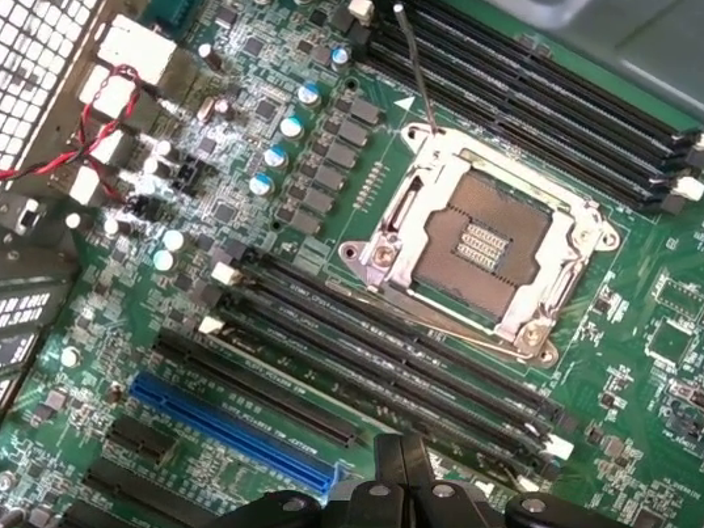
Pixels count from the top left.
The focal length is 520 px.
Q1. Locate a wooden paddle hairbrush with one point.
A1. no wooden paddle hairbrush visible

